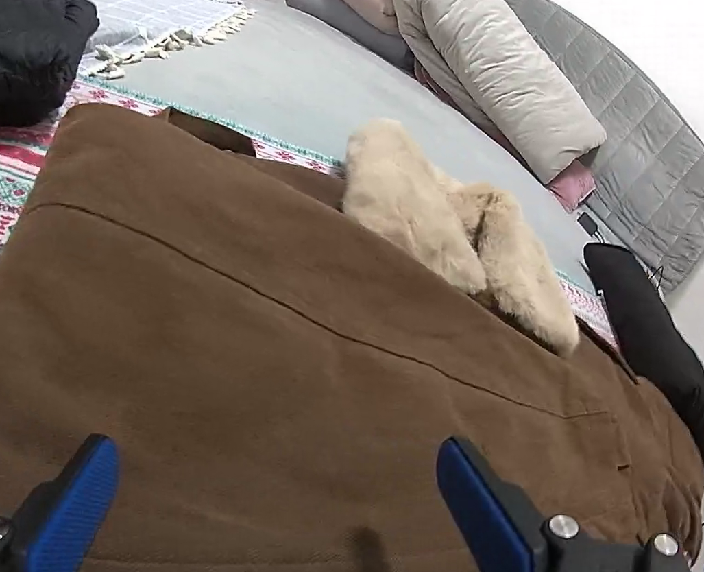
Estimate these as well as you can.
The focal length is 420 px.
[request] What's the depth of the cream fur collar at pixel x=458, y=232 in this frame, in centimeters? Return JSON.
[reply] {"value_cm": 30.2}
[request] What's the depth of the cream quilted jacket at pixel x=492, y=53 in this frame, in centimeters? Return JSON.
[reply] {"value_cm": 109.5}
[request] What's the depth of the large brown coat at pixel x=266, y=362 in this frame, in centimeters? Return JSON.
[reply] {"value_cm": 15.1}
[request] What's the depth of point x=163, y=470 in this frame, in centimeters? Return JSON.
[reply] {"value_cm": 10.8}
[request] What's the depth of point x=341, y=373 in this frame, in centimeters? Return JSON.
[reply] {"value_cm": 17.1}
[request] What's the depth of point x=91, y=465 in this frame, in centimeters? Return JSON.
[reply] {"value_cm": 7.6}
